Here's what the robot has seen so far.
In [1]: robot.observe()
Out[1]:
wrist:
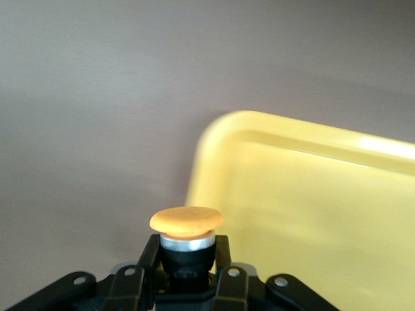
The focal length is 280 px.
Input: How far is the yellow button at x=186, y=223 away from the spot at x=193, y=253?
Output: 1.5 cm
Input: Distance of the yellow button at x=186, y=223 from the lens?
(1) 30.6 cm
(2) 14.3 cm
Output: (2)
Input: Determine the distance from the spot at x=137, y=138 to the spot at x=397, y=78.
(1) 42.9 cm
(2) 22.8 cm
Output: (2)
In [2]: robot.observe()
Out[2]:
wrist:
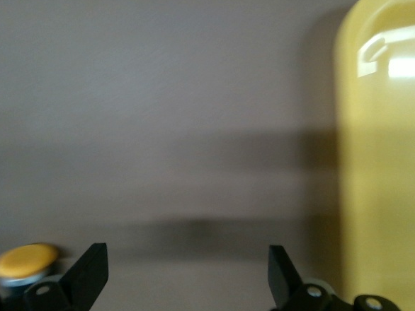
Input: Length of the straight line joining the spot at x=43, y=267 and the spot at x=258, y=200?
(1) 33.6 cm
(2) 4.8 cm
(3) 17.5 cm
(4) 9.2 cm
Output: (3)
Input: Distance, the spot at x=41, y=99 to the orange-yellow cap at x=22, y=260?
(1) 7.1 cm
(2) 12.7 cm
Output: (2)
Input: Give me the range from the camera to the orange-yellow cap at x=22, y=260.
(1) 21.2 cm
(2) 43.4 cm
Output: (1)
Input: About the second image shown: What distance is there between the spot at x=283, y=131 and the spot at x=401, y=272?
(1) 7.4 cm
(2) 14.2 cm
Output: (2)
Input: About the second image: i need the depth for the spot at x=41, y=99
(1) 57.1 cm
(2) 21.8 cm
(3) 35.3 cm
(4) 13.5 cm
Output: (2)
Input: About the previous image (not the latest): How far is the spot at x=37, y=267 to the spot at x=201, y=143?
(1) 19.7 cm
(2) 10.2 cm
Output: (1)
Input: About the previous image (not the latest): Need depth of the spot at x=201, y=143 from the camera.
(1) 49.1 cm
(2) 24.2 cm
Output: (2)
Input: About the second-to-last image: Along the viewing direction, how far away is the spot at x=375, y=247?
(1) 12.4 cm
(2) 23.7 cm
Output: (2)
